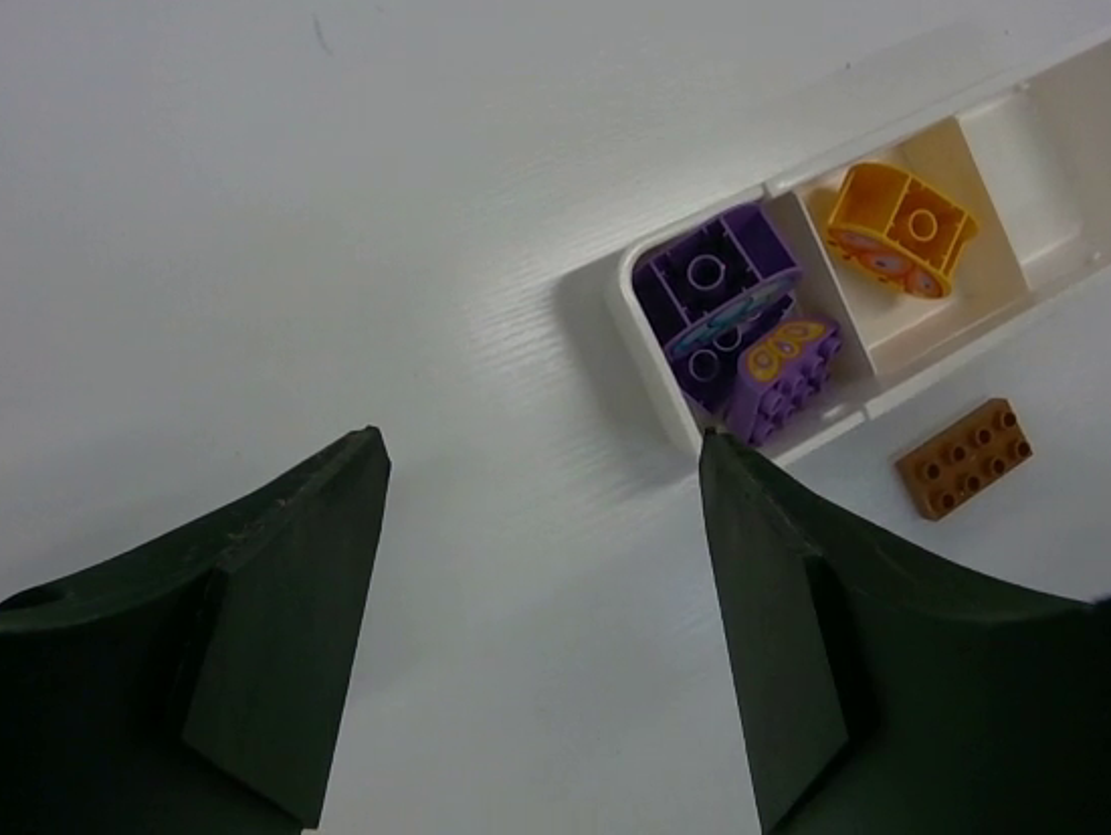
Query: How wide is the yellow lego at pixel (893, 227) from the gripper's point of view?
Result: 0.057 m
Query: The brown lego at pixel (982, 445) — how wide is it in reality?
Result: 0.032 m
